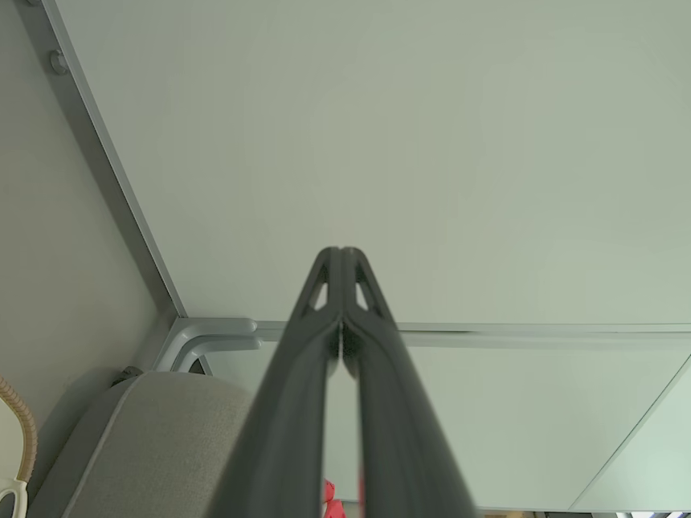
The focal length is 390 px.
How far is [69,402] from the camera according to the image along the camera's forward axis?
0.628 meters

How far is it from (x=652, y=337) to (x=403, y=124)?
2.279 ft

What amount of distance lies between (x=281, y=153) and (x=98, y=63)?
0.308m

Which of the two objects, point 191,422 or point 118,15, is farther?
point 191,422

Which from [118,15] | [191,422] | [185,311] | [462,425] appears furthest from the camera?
[462,425]

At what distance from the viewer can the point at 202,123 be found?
62.5 centimetres

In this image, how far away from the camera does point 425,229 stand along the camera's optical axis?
714mm

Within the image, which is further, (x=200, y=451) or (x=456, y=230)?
(x=456, y=230)

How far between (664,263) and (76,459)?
1075 mm

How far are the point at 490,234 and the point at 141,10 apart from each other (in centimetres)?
65.5

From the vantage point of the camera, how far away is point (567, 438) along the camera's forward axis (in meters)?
1.049

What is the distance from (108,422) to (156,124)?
0.518m

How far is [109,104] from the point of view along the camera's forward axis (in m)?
0.610

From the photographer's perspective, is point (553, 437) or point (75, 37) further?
point (553, 437)

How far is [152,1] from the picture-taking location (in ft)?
1.738

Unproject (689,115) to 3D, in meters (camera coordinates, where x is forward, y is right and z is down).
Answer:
(0.569, 0.501, -0.210)

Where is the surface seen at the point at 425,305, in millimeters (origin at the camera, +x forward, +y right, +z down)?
(816, 166, 98)

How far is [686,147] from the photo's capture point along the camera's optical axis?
0.596 metres

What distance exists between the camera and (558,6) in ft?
1.664

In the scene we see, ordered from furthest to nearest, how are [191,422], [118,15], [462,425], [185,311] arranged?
[462,425] > [185,311] > [191,422] > [118,15]

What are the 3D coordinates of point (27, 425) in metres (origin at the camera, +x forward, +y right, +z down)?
(0.393, -0.345, 0.181)

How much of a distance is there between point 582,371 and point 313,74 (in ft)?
2.831

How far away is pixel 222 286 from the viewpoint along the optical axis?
0.816 metres
